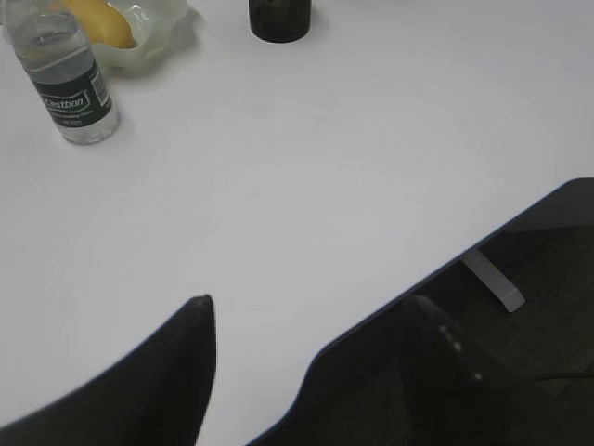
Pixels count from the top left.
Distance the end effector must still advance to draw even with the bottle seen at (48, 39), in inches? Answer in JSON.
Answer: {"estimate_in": 11.9}
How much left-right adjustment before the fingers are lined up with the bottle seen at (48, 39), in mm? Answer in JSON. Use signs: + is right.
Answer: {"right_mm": -210}
